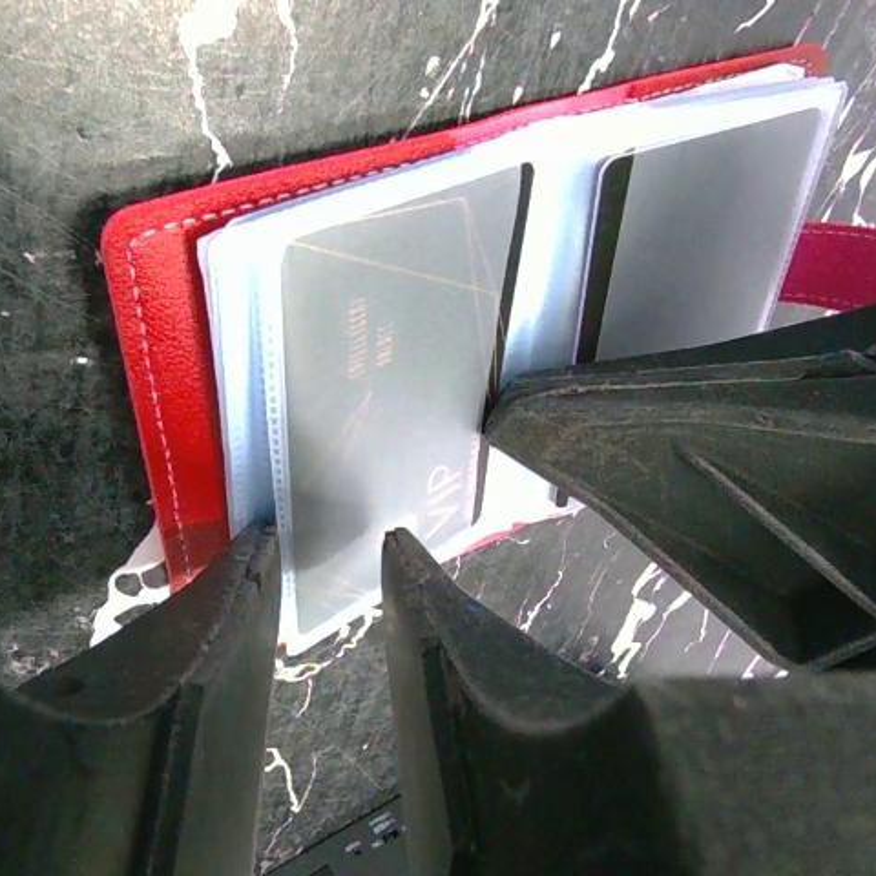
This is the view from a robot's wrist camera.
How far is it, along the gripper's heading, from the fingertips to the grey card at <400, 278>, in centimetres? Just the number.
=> 2.3
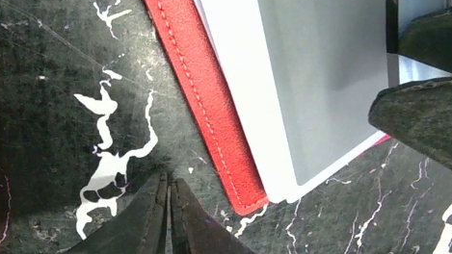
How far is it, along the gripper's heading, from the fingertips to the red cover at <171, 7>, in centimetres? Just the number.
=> 2.2
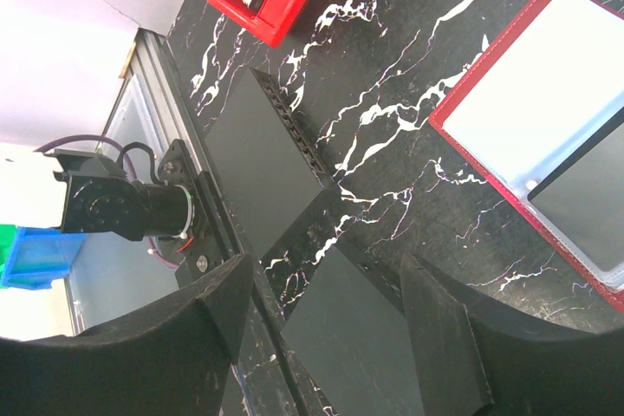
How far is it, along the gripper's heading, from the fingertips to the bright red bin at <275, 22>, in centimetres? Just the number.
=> 27.5
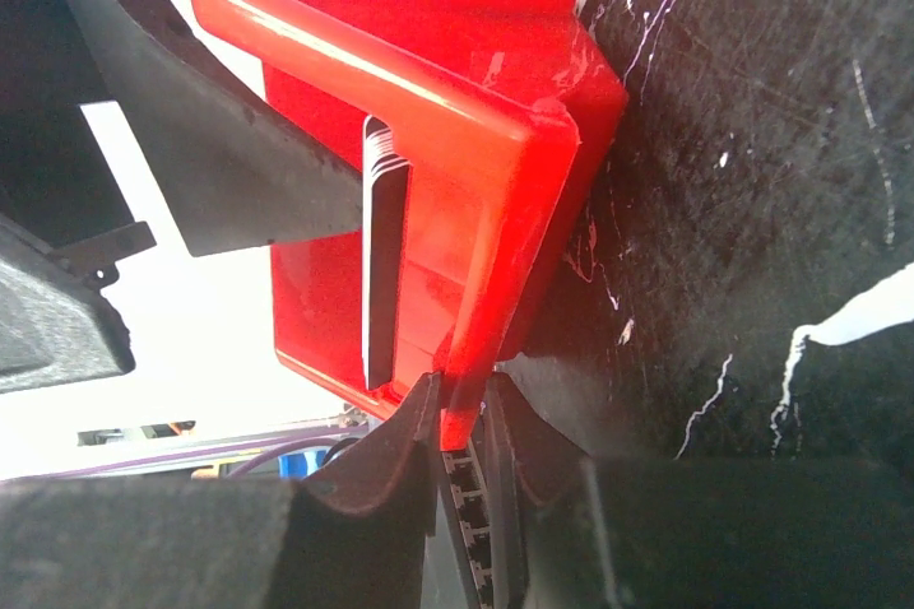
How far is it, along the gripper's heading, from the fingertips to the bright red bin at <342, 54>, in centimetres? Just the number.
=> 0.7
